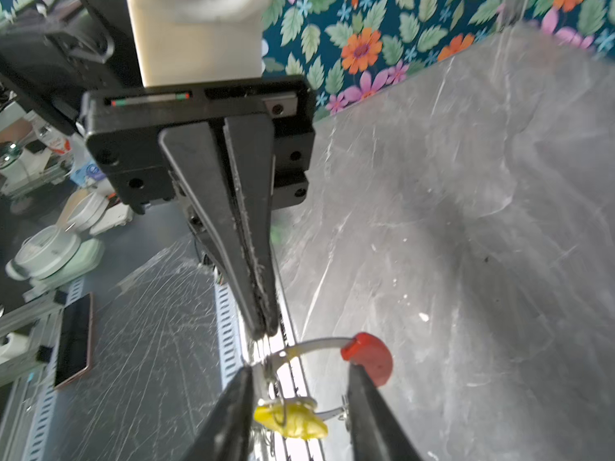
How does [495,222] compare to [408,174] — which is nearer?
[495,222]

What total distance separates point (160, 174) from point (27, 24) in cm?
18.0

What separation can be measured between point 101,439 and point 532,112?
908mm

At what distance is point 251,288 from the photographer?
9.8 cm

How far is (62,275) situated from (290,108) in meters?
0.742

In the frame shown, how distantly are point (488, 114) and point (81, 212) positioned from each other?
0.939 metres

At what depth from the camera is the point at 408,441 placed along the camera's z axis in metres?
0.062

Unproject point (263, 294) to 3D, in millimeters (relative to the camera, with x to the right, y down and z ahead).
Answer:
(-15, 21, 99)

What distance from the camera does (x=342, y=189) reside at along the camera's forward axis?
555 millimetres

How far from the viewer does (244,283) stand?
97mm

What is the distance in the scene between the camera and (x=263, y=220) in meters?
0.104

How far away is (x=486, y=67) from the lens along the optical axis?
61.2cm

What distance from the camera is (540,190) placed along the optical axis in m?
0.441

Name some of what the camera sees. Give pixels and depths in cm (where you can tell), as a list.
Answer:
- short yellow key (291,418)
- phone (74,341): 54.4 cm
- red segment (369,357)
- keyring (312,345)

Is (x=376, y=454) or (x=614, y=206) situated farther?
(x=614, y=206)

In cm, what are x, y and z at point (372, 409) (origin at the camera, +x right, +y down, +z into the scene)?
(1.6, 4.2, 7.1)

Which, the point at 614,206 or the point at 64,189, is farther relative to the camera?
the point at 64,189

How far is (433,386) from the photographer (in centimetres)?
35.8
